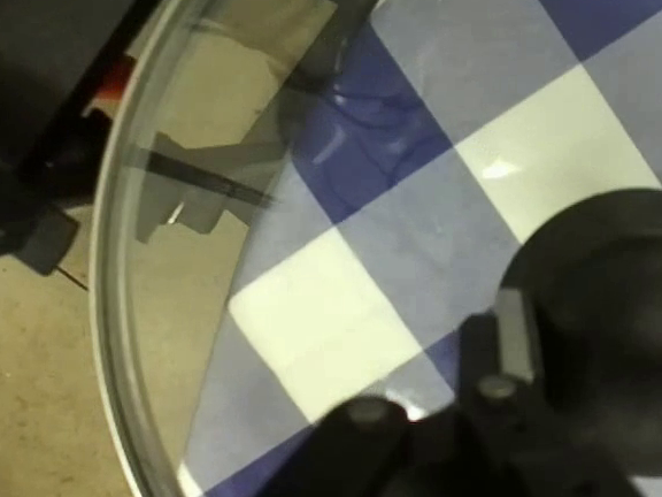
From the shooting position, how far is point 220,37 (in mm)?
224

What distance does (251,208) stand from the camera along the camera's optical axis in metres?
0.253

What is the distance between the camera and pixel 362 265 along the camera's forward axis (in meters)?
0.244

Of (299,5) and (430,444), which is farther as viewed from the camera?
(299,5)

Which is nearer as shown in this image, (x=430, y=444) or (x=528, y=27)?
(x=430, y=444)

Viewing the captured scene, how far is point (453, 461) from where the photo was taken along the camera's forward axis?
0.115 metres

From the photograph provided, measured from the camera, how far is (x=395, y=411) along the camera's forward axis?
119mm

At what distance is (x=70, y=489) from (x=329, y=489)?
1.325 m

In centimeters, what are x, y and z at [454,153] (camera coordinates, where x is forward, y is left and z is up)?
(23.0, -3.4, 2.6)

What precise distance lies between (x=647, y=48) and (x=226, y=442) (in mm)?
170

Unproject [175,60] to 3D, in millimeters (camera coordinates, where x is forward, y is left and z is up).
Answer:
(219, 37, 46)

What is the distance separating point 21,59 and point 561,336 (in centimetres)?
17.9

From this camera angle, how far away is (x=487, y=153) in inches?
8.91

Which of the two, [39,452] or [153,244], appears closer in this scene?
[153,244]

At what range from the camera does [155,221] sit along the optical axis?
0.768 feet

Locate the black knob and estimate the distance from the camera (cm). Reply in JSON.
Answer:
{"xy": [657, 372], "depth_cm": 14.4}

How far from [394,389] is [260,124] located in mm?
85

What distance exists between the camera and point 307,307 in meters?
0.254
